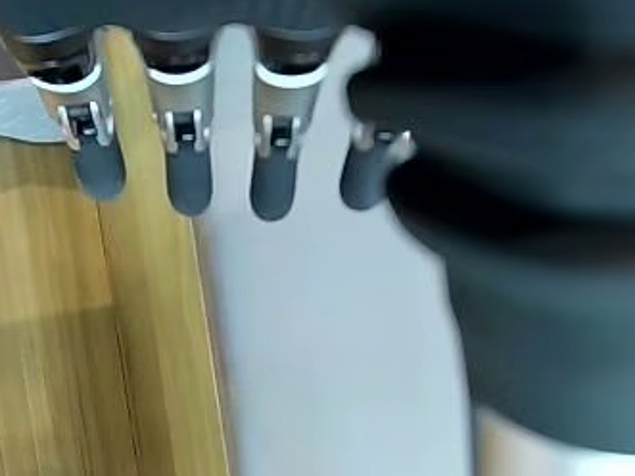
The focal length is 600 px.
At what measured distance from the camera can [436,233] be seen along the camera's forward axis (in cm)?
6.1

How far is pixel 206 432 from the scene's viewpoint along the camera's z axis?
395 millimetres

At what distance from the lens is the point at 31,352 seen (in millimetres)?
338

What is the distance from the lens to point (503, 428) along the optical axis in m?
0.063

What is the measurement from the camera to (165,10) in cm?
7.9

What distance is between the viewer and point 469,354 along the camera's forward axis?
2.60 inches

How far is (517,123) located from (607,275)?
1.4 cm

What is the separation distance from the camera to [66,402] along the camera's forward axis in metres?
0.356

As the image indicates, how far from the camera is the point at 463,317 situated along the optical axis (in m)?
0.065

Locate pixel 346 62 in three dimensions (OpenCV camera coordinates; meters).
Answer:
(0.018, -0.111, 0.394)

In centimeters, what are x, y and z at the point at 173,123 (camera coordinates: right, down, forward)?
(-3.5, -2.7, 14.6)

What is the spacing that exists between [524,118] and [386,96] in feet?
0.054

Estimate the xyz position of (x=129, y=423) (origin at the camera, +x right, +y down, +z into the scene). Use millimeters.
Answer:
(-132, 131, 403)

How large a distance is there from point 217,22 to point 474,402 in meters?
0.059

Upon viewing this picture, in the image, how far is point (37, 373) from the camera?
0.338m

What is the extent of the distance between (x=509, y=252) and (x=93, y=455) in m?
0.380

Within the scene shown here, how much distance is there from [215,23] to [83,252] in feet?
1.125
